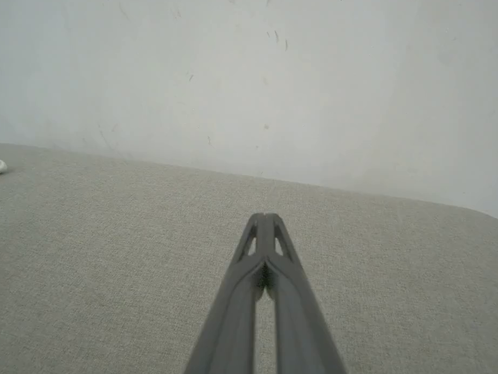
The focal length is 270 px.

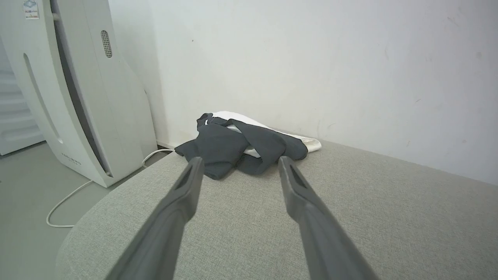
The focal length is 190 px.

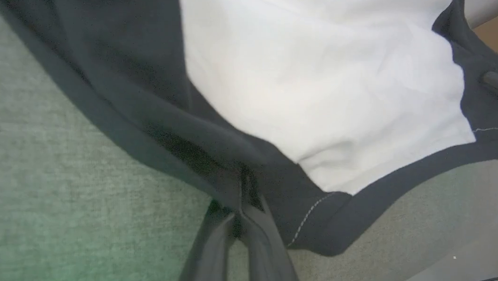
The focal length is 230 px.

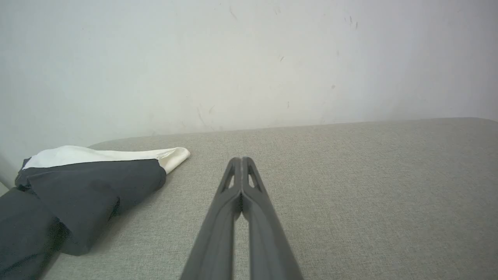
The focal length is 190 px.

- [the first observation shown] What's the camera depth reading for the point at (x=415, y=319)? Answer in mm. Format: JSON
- {"value_mm": 234}
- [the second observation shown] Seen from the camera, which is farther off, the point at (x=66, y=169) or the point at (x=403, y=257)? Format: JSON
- {"value": "point at (x=66, y=169)"}
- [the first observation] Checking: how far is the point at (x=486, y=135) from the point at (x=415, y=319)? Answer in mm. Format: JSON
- {"value_mm": 413}
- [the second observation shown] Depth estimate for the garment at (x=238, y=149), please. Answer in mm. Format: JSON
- {"value_mm": 336}
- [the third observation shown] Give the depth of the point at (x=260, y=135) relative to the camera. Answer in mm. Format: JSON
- {"value_mm": 106}
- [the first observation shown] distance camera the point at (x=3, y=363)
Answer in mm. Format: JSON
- {"value_mm": 197}
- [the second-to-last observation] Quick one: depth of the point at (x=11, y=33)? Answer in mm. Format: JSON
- {"value_mm": 65}
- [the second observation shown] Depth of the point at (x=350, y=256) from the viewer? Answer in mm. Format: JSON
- {"value_mm": 53}
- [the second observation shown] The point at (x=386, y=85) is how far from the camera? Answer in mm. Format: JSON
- {"value_mm": 525}
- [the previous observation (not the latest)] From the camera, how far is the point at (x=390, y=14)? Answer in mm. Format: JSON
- {"value_mm": 173}
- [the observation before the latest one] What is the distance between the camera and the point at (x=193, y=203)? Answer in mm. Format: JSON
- {"value_mm": 92}
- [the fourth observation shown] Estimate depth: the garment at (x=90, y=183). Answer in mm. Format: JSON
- {"value_mm": 225}
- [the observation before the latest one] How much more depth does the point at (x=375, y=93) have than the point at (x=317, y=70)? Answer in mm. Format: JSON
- {"value_mm": 24}
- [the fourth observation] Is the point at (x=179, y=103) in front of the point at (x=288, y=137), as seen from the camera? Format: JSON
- {"value": false}
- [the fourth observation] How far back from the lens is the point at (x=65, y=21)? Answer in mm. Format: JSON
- {"value_mm": 411}
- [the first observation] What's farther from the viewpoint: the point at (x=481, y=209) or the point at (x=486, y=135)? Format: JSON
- {"value": "point at (x=481, y=209)"}
